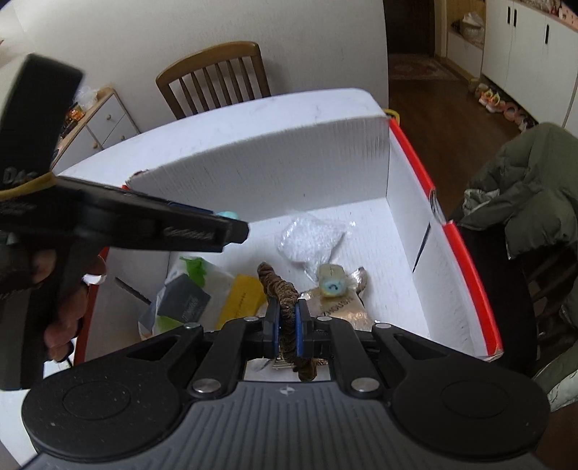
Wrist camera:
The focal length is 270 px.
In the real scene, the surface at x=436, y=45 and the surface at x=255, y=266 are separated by 311.0 centimeters, point to point.
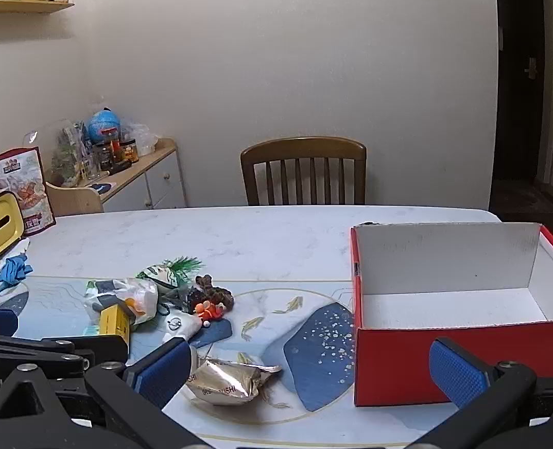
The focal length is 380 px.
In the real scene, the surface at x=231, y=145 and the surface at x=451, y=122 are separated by 86.3 centimeters, point to point.
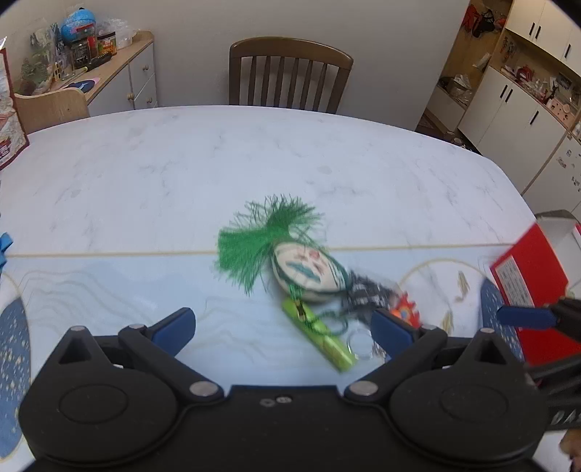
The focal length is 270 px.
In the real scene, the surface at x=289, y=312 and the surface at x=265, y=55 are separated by 91.4 centimeters, point to point.
